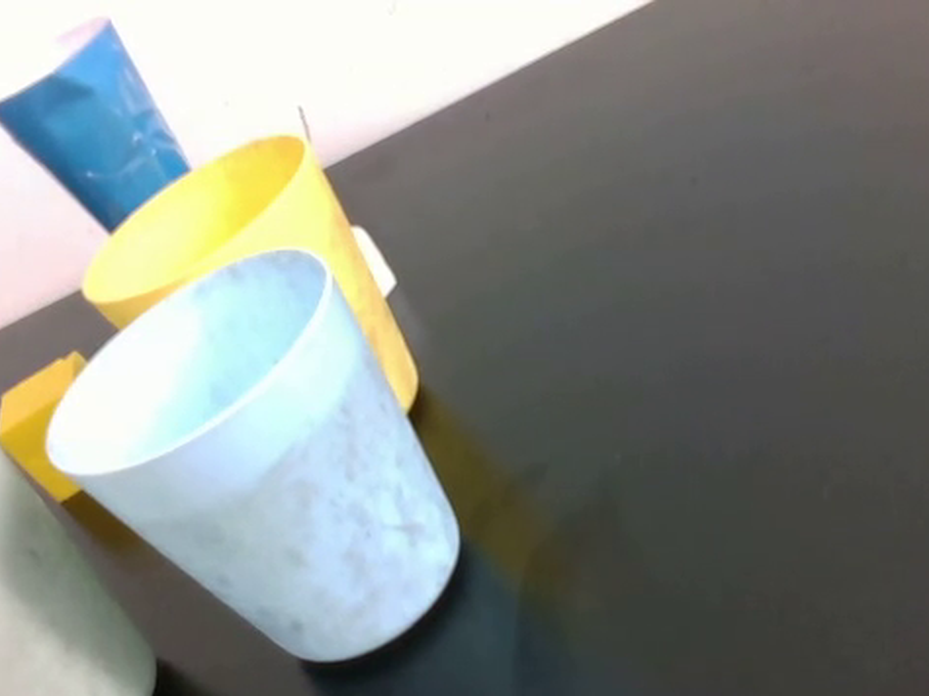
Operator: Am I right that the blue cup is wider than 5 inches? (Y/N)
Robot: N.
Operator: What is the depth value of the blue cup? Use inches. Number only.
Robot: 9.2
Operator: Longest visible extent of the blue cup? Use inches. Number only.
Robot: 3.9
